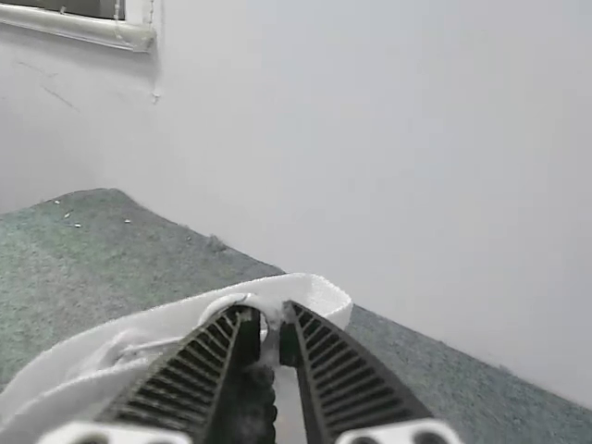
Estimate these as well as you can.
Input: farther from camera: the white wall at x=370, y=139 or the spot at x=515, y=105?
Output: The farther one is the white wall at x=370, y=139.
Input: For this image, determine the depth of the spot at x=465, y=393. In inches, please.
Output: Roughly 17.3 in.
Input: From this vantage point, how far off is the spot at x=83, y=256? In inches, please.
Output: I'd say 22.4 in.
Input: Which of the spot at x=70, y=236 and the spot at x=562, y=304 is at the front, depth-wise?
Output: Closer: the spot at x=562, y=304
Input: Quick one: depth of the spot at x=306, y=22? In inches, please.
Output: Approximately 18.6 in.
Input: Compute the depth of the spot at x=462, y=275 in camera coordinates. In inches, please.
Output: Estimated at 18.7 in.
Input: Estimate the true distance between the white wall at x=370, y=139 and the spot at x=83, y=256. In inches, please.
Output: Roughly 16.2 in.
